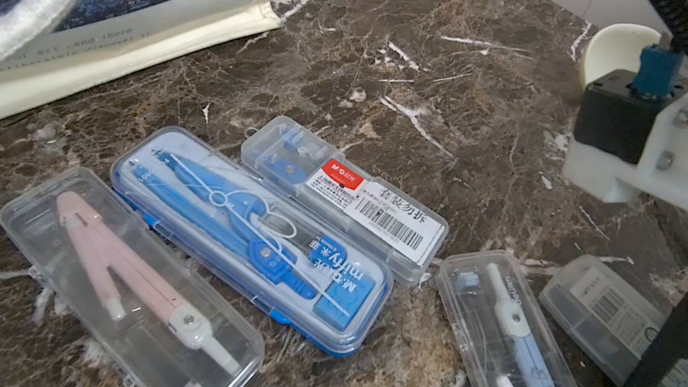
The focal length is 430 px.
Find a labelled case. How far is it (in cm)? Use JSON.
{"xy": [302, 271], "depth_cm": 20.9}
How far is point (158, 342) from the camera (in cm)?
18.3
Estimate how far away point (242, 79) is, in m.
0.316
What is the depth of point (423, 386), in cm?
20.3
